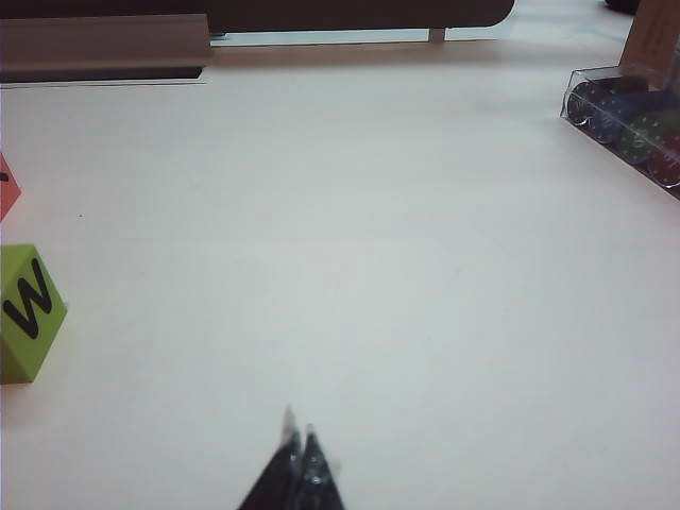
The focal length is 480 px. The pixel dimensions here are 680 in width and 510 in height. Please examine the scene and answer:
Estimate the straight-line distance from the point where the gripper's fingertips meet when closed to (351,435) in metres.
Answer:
0.128

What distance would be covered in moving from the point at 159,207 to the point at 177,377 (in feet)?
0.549

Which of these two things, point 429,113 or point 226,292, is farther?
point 429,113

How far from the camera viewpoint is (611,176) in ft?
1.275

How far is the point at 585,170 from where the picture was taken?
0.397 m

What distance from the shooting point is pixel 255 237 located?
1.097ft

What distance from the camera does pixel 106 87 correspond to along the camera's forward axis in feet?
1.887

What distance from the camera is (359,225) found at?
0.343 metres

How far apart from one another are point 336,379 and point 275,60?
1.723ft

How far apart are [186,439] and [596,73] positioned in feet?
1.536

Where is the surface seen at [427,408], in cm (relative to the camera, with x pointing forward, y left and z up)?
(22.6, -3.8, -7.2)

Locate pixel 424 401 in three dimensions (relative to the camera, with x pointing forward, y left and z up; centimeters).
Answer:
(22.9, -3.7, -7.0)

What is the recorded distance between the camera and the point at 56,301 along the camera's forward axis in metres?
0.271

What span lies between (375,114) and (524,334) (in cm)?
31.1

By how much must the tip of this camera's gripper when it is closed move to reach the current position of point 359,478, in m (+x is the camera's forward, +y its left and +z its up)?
(0.105, -0.014, -0.056)

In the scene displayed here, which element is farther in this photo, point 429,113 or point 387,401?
point 429,113

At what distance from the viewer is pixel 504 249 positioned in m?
0.319

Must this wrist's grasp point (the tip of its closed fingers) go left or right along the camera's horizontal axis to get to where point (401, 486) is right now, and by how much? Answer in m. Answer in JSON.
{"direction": "right", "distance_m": 0.031}

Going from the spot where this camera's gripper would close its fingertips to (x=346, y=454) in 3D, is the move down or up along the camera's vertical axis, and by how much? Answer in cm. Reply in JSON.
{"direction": "down", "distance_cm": 4.9}

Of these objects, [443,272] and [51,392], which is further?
[443,272]

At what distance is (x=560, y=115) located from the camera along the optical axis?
0.484 m

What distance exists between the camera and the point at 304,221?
34.8 cm

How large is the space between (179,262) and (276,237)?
66 millimetres

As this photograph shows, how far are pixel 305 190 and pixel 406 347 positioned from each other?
17.5 centimetres

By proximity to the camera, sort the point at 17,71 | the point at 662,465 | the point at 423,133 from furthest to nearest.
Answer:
the point at 17,71
the point at 423,133
the point at 662,465

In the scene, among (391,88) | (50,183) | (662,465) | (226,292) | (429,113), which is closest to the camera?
(662,465)

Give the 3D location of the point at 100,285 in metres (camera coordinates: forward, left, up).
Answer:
(0.300, 0.152, -0.020)
